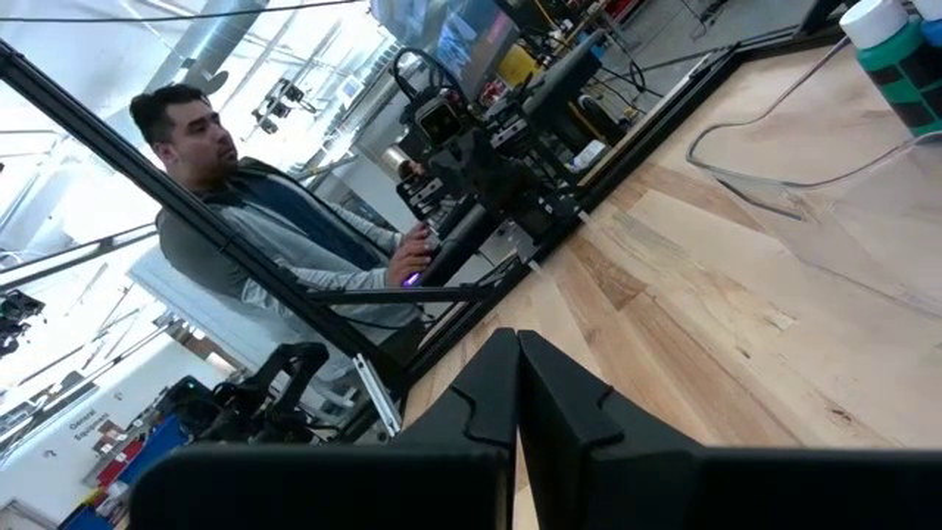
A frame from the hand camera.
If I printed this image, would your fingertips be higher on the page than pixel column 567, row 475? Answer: Yes.
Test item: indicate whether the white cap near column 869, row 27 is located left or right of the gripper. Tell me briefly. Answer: For the white cap near column 869, row 27, it's right.
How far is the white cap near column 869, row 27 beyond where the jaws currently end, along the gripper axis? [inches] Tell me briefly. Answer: Estimated 9.0 in.
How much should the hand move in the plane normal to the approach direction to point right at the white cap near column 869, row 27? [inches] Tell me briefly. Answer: You'd move 9.1 in to the right and 3.6 in up.
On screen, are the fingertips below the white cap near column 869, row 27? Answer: Yes.
